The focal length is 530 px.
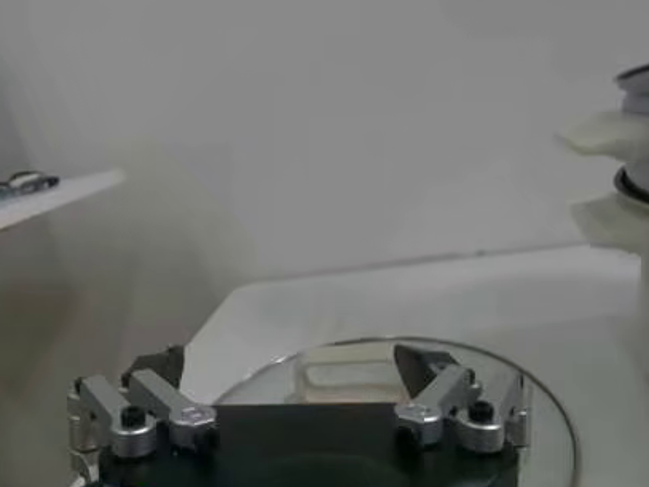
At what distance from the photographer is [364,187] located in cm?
72.6

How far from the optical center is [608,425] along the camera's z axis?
1.233 feet

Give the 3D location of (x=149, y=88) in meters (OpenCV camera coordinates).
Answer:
(-0.255, -0.225, 0.732)

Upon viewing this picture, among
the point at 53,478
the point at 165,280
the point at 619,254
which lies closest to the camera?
the point at 619,254

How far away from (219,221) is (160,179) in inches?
4.35

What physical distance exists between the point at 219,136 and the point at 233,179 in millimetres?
65

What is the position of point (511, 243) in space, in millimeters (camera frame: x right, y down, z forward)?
(241, -1, 717)

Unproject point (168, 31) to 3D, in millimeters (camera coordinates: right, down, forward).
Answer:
(-219, -296, 704)

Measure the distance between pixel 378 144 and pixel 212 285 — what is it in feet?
1.08

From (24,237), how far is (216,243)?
13.82 inches

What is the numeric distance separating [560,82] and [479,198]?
16.5 centimetres

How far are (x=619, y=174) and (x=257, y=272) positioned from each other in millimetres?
507

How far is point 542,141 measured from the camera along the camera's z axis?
67.5 centimetres

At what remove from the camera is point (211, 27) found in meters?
0.69

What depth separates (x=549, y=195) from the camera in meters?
0.69

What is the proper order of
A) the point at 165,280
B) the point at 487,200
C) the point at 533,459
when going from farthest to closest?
the point at 165,280, the point at 487,200, the point at 533,459

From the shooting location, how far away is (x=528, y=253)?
0.70 meters

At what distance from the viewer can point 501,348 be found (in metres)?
0.49

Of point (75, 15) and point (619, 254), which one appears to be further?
point (75, 15)

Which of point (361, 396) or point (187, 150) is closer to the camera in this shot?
point (361, 396)

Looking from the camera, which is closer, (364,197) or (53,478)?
(364,197)

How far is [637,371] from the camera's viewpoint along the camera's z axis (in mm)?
429

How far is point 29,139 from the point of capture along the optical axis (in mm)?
787
